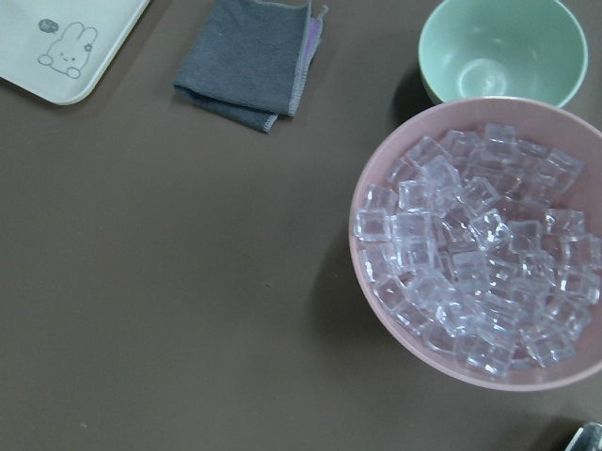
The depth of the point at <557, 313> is 0.31 metres.
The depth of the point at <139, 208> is 0.43 metres.
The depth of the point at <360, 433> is 0.36 metres.
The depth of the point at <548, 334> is 0.30 metres.
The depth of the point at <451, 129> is 0.33 metres.
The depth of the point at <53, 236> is 0.43 metres.
